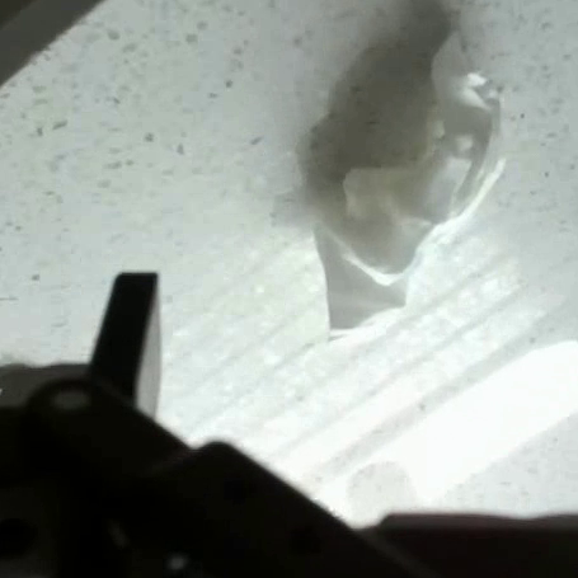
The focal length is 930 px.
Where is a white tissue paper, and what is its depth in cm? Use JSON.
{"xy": [379, 233], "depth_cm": 30.3}
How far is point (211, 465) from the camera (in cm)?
9.4
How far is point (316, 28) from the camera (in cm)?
28.9
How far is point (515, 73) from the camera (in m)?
0.318
